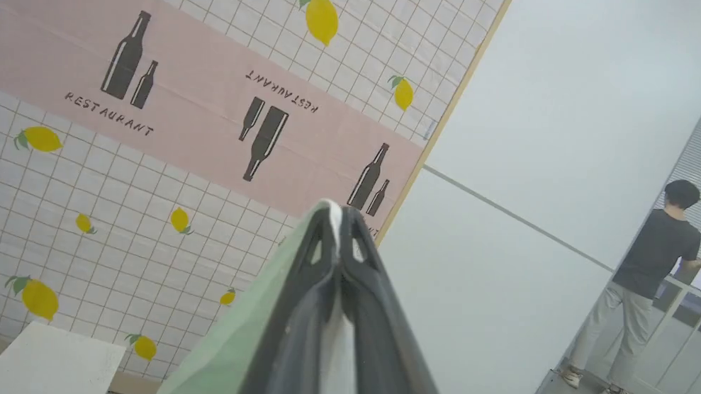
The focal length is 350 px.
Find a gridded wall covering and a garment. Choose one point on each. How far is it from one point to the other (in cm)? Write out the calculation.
Gridded wall covering: pixel (75, 215), depth ≈ 74.0 cm
Garment: pixel (668, 241), depth ≈ 228.2 cm
Gap in the image plane ≈ 292.3 cm
Depth gap = 228.2 - 74.0 = 154.2 cm
Distance = √(gap in the image plane² + depth gap²) = √(292.3² + 154.2²) = 330.5 cm
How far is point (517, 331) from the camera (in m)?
1.412
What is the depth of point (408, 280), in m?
1.216
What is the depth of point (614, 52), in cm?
117.3
